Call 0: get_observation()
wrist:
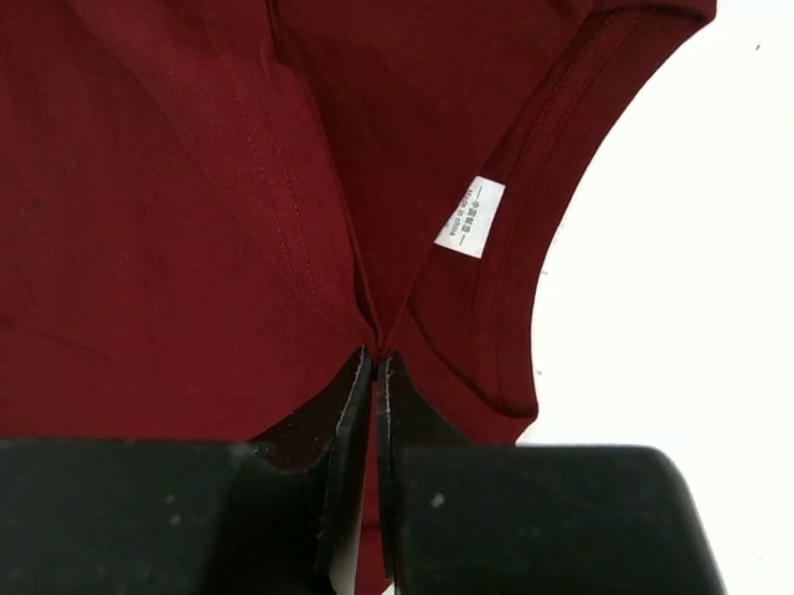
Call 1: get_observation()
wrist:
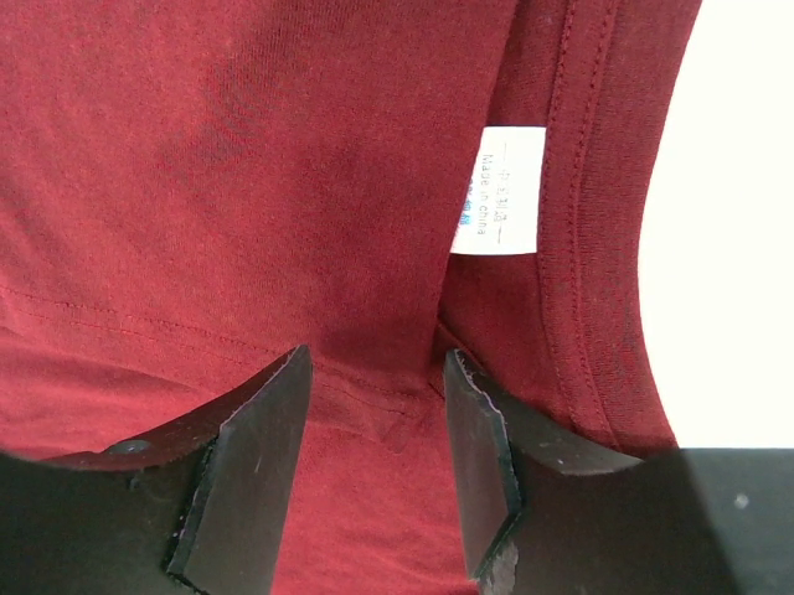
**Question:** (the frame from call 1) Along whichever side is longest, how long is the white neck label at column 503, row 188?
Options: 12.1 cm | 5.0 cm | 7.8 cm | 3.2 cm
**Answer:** 3.2 cm

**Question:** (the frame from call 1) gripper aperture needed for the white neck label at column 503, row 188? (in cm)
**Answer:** 1.7 cm

